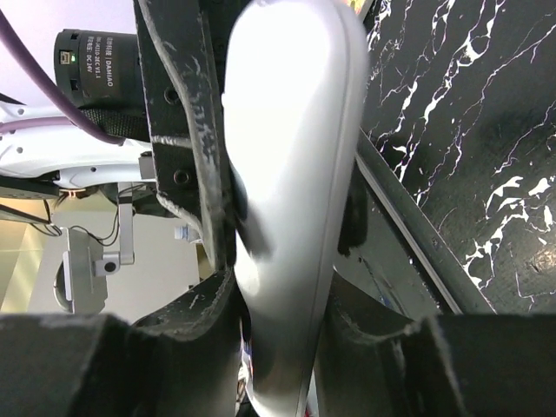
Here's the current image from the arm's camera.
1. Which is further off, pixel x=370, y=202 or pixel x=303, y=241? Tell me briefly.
pixel x=370, y=202
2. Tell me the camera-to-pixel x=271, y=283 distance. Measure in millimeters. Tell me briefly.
Close to 75 millimetres.
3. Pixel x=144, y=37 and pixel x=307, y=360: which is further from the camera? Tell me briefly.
It's pixel x=144, y=37.
